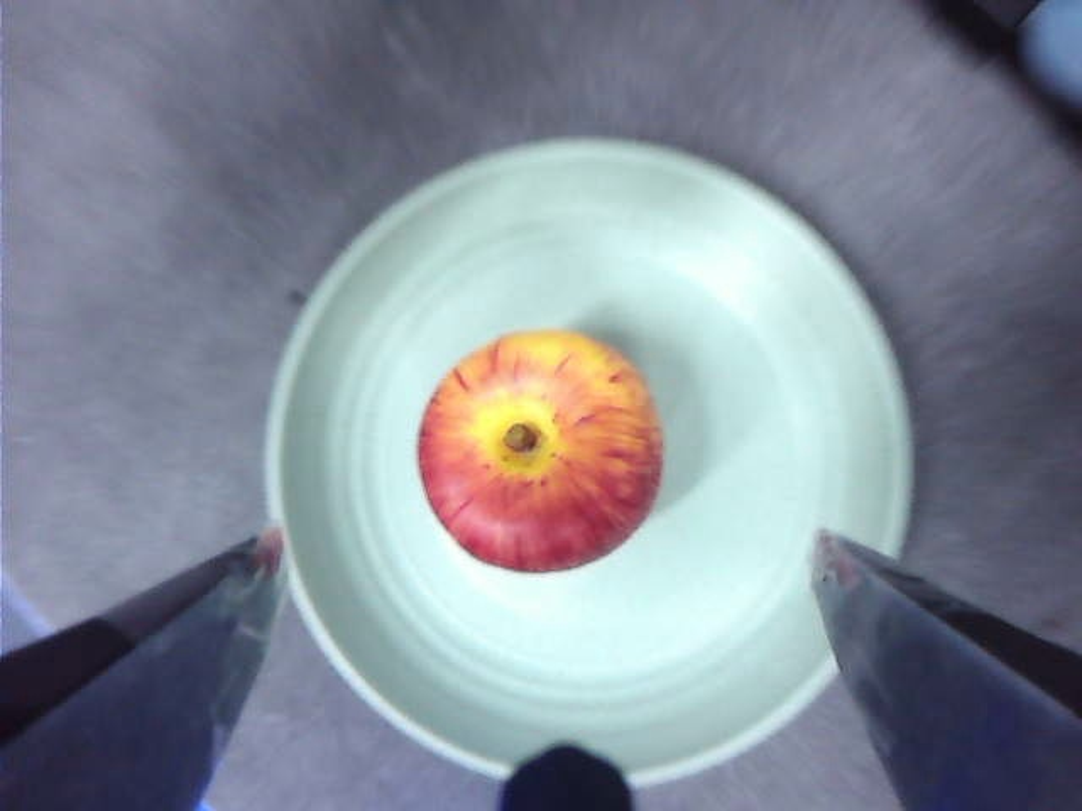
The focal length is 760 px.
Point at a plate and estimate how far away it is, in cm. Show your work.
Pixel: (445, 632)
Edge pixels: (267, 441), (908, 480)
Size in the image = √((908 - 267)² + (480 - 441)²) = 642 px
True size ≈ 20.1 cm
Depth = focal length × true size / size in the image = 760 × 20.1 / 642 = 23.8 cm
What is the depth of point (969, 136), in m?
0.254
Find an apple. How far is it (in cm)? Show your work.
Pixel: (538, 448)
Edge pixels: (419, 466), (659, 436)
Size in the image = √((659 - 419)² + (466 - 436)²) = 242 px
True size ≈ 6.4 cm
Depth = focal length × true size / size in the image = 760 × 6.4 / 242 = 20.1 cm
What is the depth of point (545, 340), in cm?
20.0
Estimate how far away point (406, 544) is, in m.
0.262
